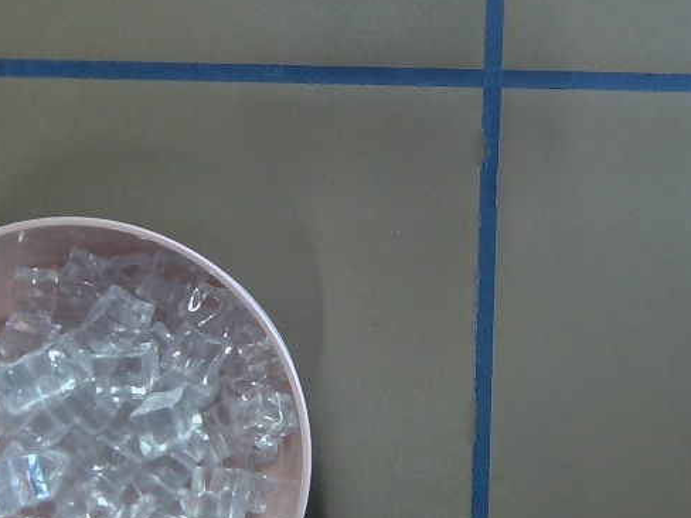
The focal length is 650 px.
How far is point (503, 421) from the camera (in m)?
0.371
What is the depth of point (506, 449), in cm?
37.2
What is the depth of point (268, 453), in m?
0.320
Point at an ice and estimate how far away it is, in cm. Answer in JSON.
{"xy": [12, 483], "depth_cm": 30.9}
